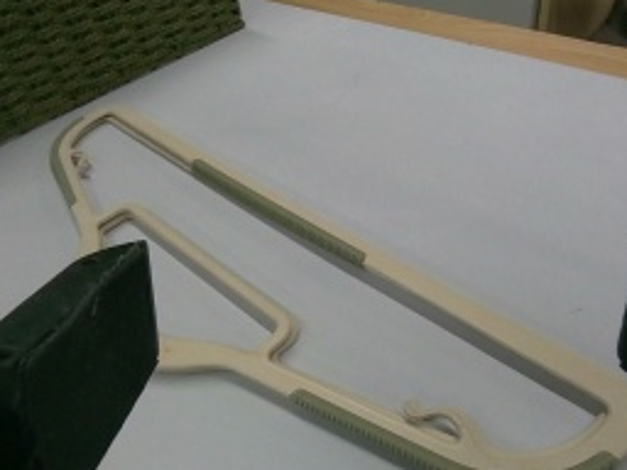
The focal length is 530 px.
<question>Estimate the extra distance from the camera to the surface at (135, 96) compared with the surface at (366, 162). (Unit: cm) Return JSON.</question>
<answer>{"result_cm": 11.5}</answer>
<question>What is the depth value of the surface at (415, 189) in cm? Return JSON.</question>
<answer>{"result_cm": 31.5}</answer>
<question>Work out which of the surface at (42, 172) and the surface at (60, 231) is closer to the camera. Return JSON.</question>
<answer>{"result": "surface at (60, 231)"}</answer>
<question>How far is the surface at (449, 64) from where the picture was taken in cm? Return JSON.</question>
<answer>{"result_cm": 42.4}</answer>
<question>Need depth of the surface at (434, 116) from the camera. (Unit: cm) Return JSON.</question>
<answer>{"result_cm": 37.1}</answer>
